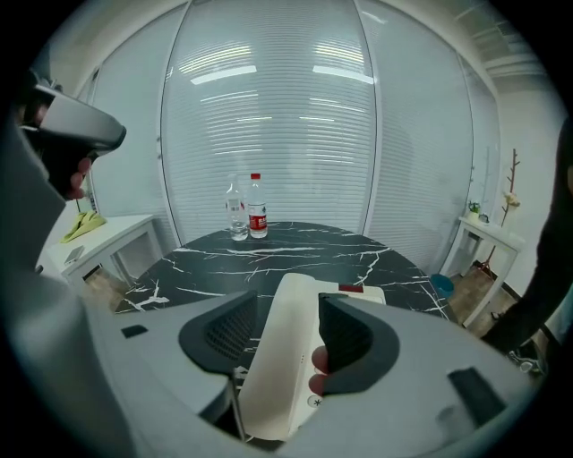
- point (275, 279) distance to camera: 29.4 cm
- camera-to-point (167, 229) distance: 68.3 cm
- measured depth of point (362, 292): 17.0 cm
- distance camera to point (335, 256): 37.8 cm
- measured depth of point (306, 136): 52.2 cm
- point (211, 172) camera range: 57.8 cm
